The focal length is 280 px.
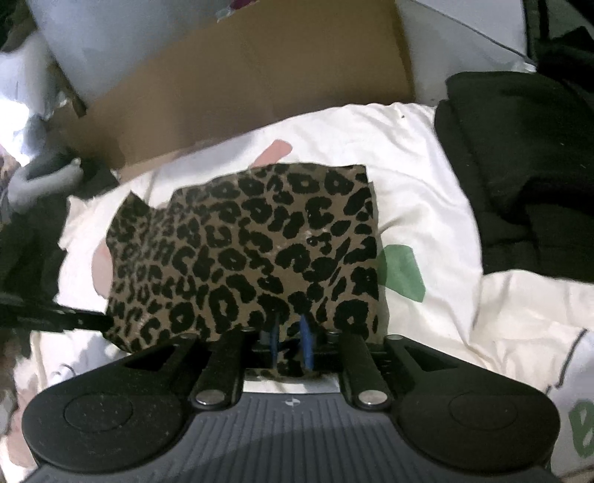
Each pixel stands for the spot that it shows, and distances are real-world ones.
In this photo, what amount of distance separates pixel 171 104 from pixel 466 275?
1.849 feet

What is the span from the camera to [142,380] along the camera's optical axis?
0.057 metres

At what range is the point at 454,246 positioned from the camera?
0.606ft

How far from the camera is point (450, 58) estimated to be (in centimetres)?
26.3

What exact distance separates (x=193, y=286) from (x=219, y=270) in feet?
0.094

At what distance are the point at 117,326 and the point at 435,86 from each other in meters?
0.500

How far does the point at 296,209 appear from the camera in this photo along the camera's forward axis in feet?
0.782

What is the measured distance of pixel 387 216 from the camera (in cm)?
22.3

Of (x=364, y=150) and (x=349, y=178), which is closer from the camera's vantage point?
(x=349, y=178)

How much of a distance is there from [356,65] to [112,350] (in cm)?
46.0

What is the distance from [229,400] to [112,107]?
0.715 meters

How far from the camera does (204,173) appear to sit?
0.377 m

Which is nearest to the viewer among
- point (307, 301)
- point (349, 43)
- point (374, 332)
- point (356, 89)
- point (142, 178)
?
point (374, 332)

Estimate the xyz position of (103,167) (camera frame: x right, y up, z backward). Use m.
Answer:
(-0.556, 0.251, -0.605)

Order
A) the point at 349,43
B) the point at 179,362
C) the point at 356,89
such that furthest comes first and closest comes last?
the point at 356,89 > the point at 349,43 > the point at 179,362

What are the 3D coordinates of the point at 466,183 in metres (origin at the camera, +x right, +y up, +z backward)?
(0.142, 0.063, -0.202)

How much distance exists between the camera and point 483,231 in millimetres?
177

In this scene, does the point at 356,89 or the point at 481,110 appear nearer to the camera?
the point at 481,110

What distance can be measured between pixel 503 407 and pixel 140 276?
1.020 ft

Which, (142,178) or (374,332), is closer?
(374,332)

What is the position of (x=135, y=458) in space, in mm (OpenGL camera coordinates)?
(-30, -36, -33)

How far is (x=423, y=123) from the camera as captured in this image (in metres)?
0.271

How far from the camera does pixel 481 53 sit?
9.34 inches
